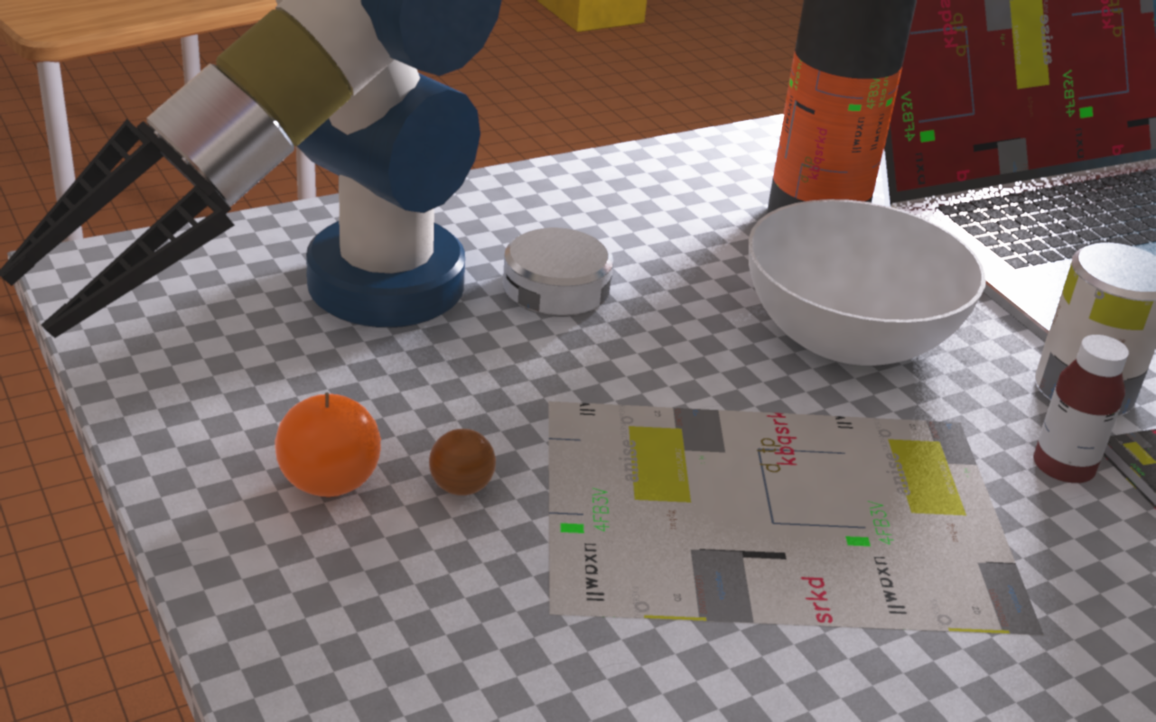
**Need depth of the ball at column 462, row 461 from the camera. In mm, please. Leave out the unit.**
896

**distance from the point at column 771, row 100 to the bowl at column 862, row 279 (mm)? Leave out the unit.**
1933

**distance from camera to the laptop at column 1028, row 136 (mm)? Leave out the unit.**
1332

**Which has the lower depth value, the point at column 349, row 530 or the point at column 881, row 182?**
point at column 349, row 530

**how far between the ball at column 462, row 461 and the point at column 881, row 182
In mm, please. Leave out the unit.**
610

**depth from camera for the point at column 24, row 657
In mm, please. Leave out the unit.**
1610

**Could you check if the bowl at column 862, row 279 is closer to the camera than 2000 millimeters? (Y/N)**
Y

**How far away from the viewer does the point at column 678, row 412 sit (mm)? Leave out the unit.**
1014

